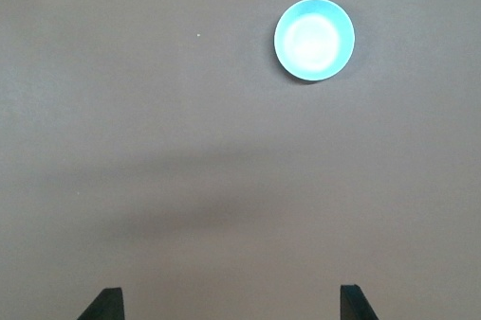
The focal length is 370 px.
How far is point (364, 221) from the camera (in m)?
0.641
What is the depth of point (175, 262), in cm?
67.0
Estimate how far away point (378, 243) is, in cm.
64.8
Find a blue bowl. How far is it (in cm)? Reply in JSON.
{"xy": [314, 41], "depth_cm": 58.6}
